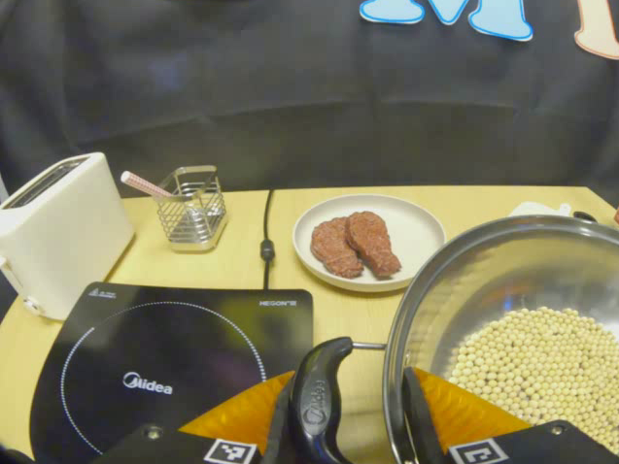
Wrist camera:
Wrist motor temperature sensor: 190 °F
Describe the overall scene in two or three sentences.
A gripper with orange fingers holds the black handle of a metal pan containing many small pale yellow balls. On the light wooden table are a black Midea cooktop, a white toaster, a small wire basket and a plate of brown food pieces. A dark cloth hangs behind the table.

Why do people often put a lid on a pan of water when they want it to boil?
A lid traps heat and steam, so the water boils sooner.

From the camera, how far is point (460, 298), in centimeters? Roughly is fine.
20 centimetres.

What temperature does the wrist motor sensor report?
190 °F

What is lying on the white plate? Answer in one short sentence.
Two brown pieces that look like cooked meat are on the white plate.

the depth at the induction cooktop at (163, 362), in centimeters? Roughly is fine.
23 centimetres.

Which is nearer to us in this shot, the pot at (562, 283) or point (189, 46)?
The pot at (562, 283).

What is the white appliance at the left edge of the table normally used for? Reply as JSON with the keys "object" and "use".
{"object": "toaster", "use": "toasting slices of bread"}

